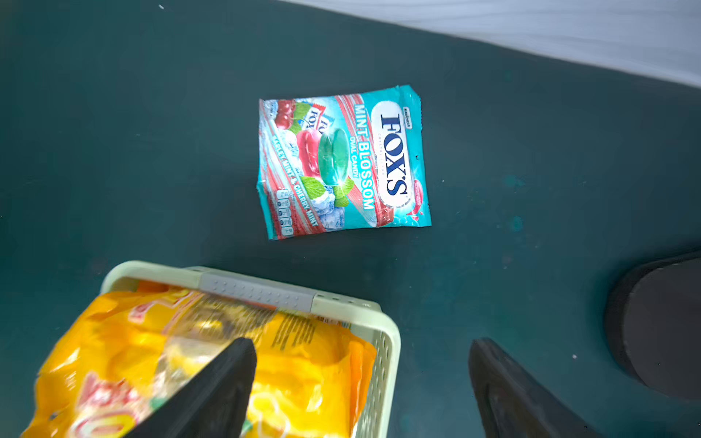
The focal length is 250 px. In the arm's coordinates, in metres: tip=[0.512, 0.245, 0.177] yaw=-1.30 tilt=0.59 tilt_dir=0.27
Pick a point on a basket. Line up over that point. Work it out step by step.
Basket: pixel (373, 326)
Spot straight below the gripper: (358, 306)
Gap right in the image: about 0.010 m
Gap up in the image: about -0.012 m
Image right, in the arm's axes = (cos(yaw), sin(yaw)) = (cos(-1.30), sin(-1.30)) = (0.267, -0.964)
Image up, in the arm's axes = (-sin(yaw), cos(yaw)) = (0.964, 0.267)
Move = gap right * image right + gap up * image up = 0.010 * (0.267, -0.964) + (-0.012) * (0.964, 0.267) = (-0.009, -0.013) m
New position = tip + move = (0.512, 0.245) + (-0.009, -0.013) = (0.503, 0.232) m
Length of the move = sqrt((-0.009)^2 + (-0.013)^2) = 0.016 m
Lined up to begin with (within 0.02 m)? 0.016 < 0.02, so yes
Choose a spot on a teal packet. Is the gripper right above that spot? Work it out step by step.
Teal packet: pixel (341, 174)
Spot straight below the gripper: (358, 306)
Gap right in the image: about -0.017 m
Gap up in the image: about 0.106 m
Image right, in the arm's axes = (cos(yaw), sin(yaw)) = (cos(-1.30), sin(-1.30)) = (0.267, -0.964)
Image up, in the arm's axes = (-sin(yaw), cos(yaw)) = (0.964, 0.267)
Move = gap right * image right + gap up * image up = -0.017 * (0.267, -0.964) + 0.106 * (0.964, 0.267) = (0.098, 0.045) m
New position = tip + move = (0.512, 0.245) + (0.098, 0.045) = (0.610, 0.290) m
Length of the move = sqrt(0.098^2 + 0.045^2) = 0.108 m
Lined up (within 0.02 m)? 0.108 >= 0.02, so no
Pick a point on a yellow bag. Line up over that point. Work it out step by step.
Yellow bag: pixel (142, 339)
Spot straight below the gripper: (358, 306)
Gap right in the image: about -0.126 m
Gap up in the image: about -0.013 m
Image right, in the arm's axes = (cos(yaw), sin(yaw)) = (cos(-1.30), sin(-1.30)) = (0.267, -0.964)
Image up, in the arm's axes = (-sin(yaw), cos(yaw)) = (0.964, 0.267)
Move = gap right * image right + gap up * image up = -0.126 * (0.267, -0.964) + (-0.013) * (0.964, 0.267) = (-0.046, 0.118) m
New position = tip + move = (0.512, 0.245) + (-0.046, 0.118) = (0.466, 0.363) m
Length of the move = sqrt((-0.046)^2 + 0.118^2) = 0.127 m
Lined up to begin with (within 0.02 m)? 0.127 >= 0.02, so no
